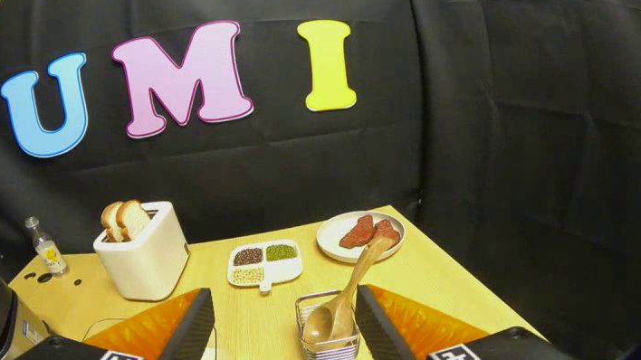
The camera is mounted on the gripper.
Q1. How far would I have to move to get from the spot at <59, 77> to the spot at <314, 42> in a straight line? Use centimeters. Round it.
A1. 77 cm

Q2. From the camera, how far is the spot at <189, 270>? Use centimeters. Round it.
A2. 60 cm

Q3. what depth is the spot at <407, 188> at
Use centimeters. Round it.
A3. 113 cm

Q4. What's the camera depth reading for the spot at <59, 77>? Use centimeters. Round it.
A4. 48 cm

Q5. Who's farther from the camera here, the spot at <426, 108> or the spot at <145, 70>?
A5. The spot at <426, 108>

